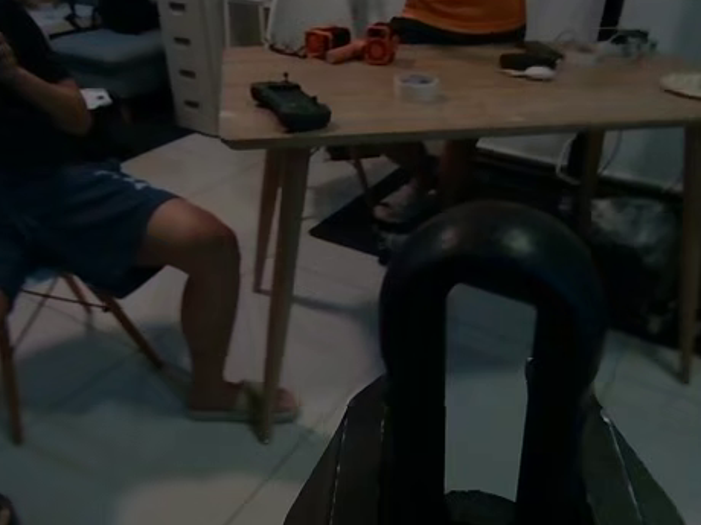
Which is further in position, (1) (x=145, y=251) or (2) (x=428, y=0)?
(2) (x=428, y=0)

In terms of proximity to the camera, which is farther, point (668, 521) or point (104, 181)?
point (104, 181)

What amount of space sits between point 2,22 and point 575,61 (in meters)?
1.211

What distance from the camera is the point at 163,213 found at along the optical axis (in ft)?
3.834

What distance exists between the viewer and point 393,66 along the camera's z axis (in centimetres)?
137.3

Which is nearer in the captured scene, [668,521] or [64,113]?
[668,521]

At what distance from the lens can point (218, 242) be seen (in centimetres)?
115.8

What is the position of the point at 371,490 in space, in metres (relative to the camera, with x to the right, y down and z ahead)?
(0.003, 0.028, 0.074)

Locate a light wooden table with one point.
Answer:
(489, 95)

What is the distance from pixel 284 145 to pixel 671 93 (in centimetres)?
79.3

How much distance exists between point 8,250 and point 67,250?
0.093 meters

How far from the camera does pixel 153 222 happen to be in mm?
1164

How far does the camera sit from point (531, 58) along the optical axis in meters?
1.340

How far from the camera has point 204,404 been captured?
134.1 cm

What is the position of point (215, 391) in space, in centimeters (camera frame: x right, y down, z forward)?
(-28.2, 27.5, 131.9)

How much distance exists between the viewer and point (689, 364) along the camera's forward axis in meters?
1.370

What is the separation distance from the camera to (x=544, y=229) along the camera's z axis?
0.226 feet

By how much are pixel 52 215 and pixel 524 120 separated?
2.848 ft
